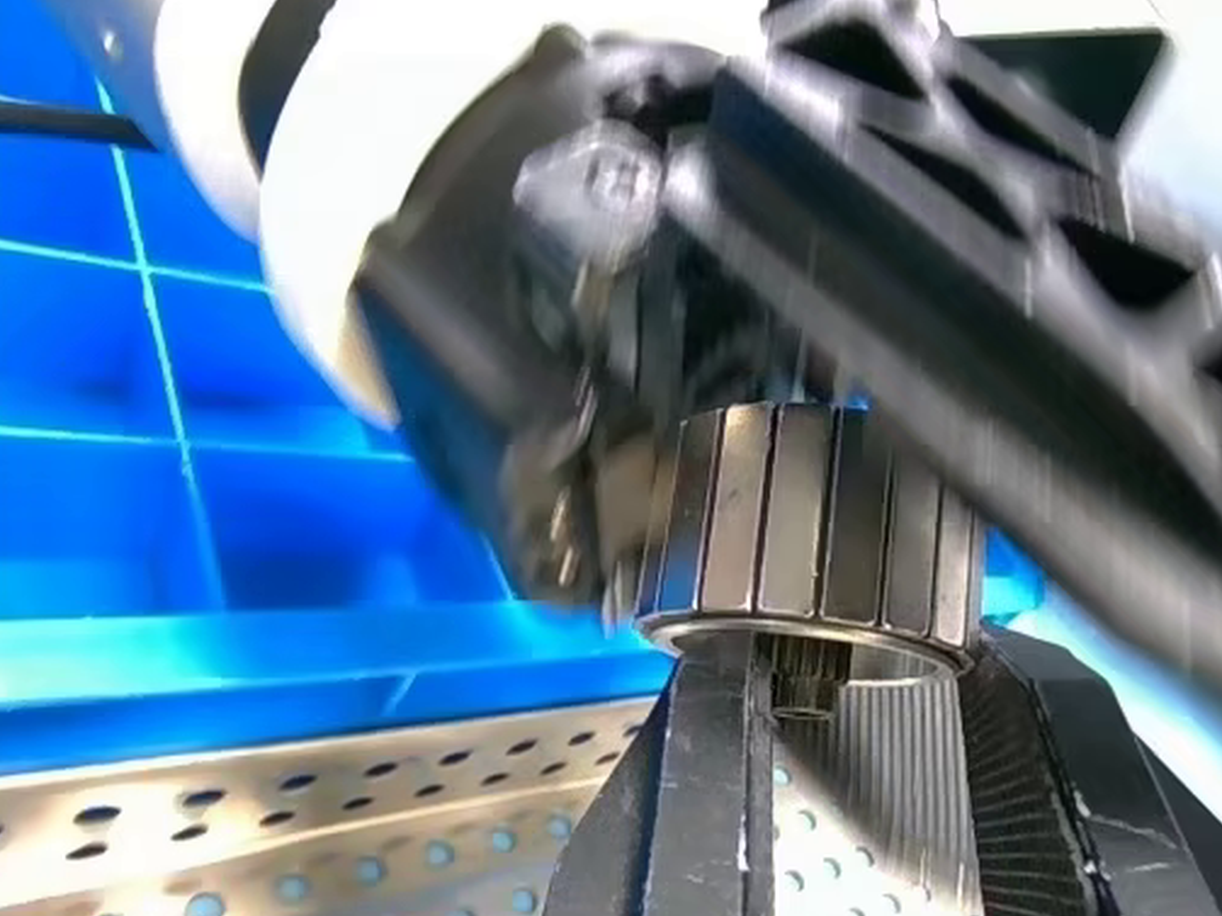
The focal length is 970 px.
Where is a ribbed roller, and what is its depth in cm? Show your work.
Position in the image: (795, 530)
Opposite edges: (801, 637), (842, 410)
Size in pixels = √((842 - 801)² + (637 - 410)²) = 231 px
Physical size ≈ 2.1 cm
Depth = focal length · physical size / size in pixels = 970 · 2.1 / 231 = 8.8 cm
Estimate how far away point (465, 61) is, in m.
0.083
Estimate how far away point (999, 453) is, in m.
0.063
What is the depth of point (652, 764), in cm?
7.5
